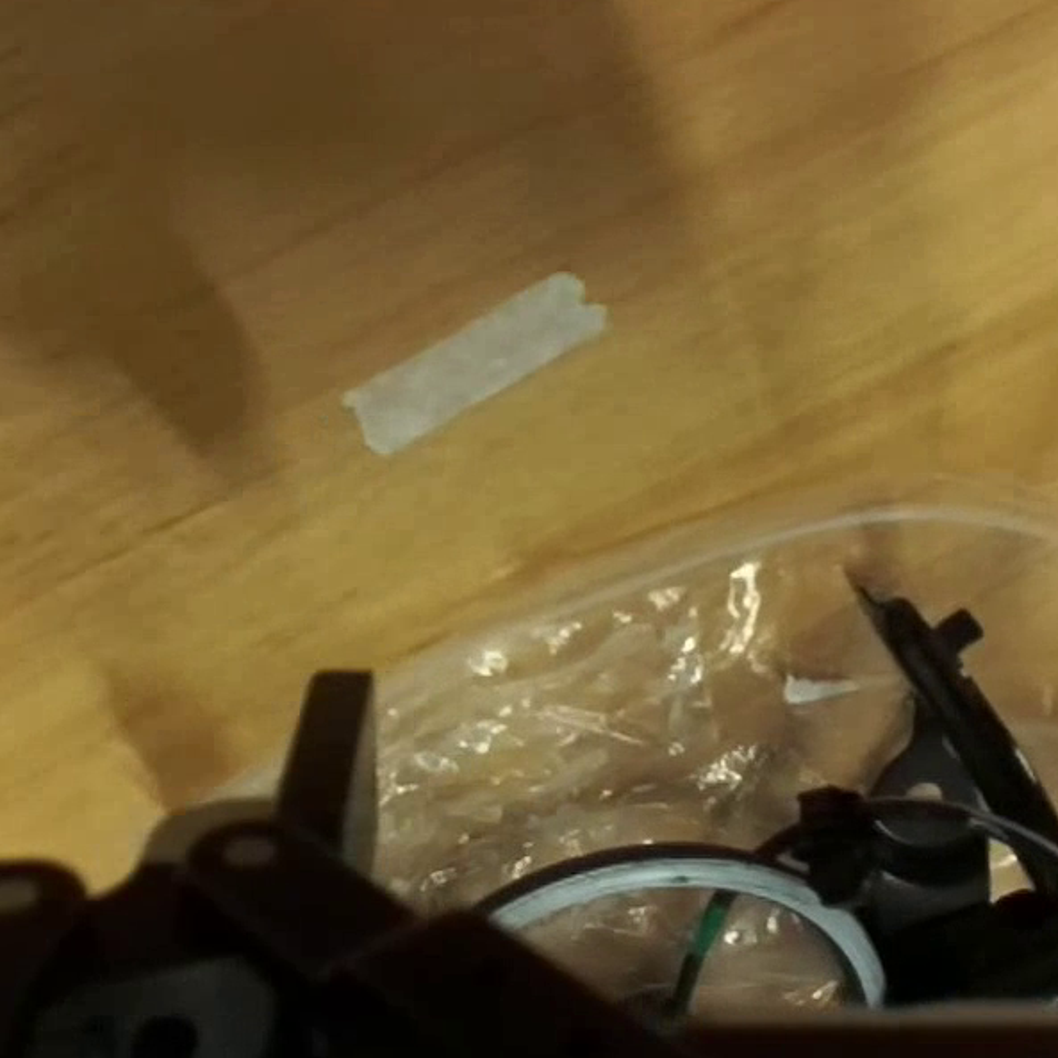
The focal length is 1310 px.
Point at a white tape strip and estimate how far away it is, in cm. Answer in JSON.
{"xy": [477, 364], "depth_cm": 19.9}
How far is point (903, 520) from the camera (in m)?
0.246
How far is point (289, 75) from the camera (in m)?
0.167
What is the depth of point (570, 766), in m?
0.258
